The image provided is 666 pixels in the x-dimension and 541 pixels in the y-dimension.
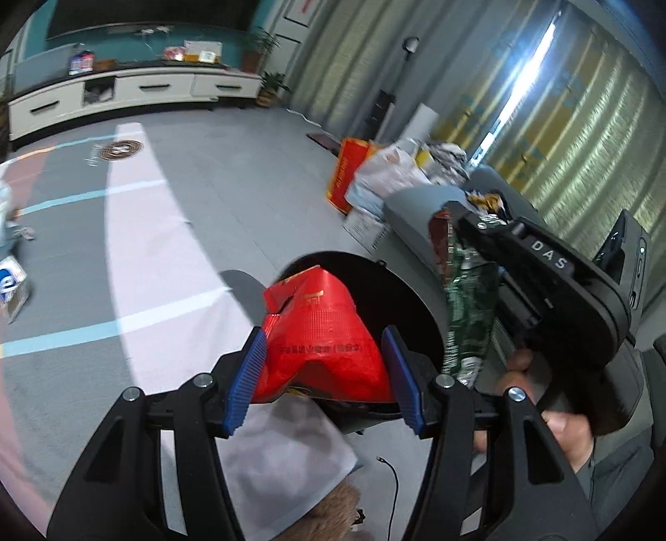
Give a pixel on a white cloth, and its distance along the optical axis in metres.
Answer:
(282, 457), 0.166 metres

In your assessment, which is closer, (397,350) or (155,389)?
(397,350)

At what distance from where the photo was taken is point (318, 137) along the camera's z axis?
1.94 meters

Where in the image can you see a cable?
(397,487)

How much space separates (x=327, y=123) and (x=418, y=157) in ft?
4.46

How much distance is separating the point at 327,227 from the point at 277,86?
1.91 meters

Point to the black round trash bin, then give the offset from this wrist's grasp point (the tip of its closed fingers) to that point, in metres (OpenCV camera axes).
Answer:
[412,303], offset (0.130, 0.017, 0.227)

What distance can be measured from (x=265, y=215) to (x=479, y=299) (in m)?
0.98

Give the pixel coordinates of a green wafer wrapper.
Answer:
(466,308)

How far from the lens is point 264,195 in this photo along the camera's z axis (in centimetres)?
112.0

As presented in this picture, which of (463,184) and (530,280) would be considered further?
(463,184)

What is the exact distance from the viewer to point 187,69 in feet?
3.95

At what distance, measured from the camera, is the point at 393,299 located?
377mm

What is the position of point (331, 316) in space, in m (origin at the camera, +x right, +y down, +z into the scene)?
(0.004, 0.021, 0.110)

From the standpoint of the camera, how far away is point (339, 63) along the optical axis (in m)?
1.83

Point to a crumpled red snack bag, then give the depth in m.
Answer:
[324,337], 0.103 m

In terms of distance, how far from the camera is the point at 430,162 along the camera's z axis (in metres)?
1.14

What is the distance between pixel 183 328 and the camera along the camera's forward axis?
0.672ft

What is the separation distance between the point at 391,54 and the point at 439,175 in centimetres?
133.5

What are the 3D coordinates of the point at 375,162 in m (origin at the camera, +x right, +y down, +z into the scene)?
(0.206, -0.422, 0.945)

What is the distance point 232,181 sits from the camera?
1.10 metres

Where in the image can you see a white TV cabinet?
(133, 92)
